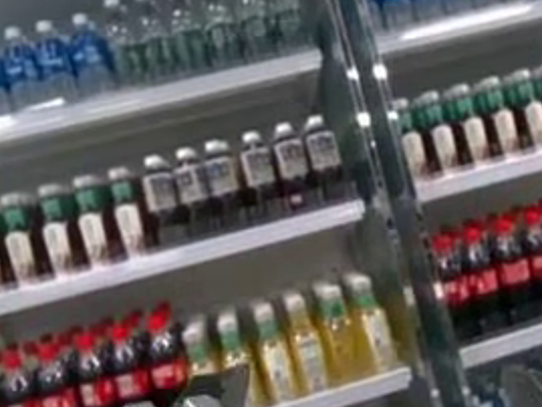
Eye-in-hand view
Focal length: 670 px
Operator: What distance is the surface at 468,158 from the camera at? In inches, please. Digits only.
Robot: 56.5
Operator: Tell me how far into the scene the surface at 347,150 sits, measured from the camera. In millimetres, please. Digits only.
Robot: 1384
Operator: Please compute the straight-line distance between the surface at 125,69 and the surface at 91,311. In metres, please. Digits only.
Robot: 0.579
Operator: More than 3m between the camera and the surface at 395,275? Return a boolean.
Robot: False
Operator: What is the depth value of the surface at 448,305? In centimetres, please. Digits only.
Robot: 136.9
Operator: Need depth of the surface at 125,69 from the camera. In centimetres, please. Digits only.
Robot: 147.0
